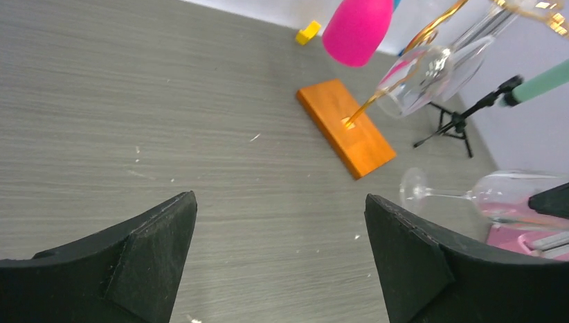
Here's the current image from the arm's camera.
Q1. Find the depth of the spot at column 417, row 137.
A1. 707 millimetres

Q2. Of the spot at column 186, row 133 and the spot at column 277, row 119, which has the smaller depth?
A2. the spot at column 186, row 133

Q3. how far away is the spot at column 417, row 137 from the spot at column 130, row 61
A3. 620 millimetres

